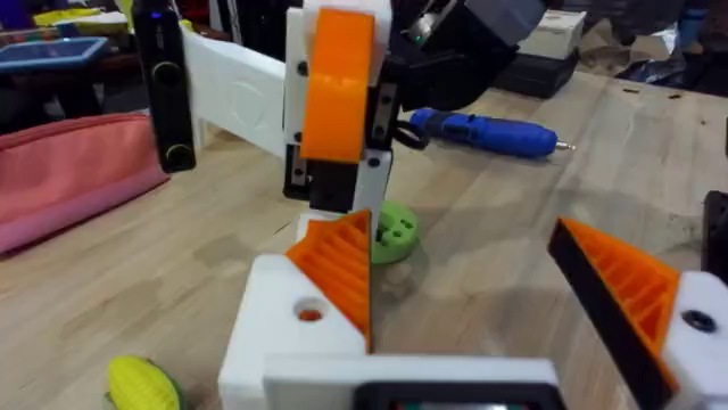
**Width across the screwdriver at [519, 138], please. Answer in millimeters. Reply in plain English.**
Probably around 42 millimetres.

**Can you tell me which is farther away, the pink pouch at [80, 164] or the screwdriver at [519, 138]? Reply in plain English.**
The screwdriver is farther.

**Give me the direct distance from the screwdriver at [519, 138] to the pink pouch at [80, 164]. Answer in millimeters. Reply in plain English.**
About 536 millimetres.

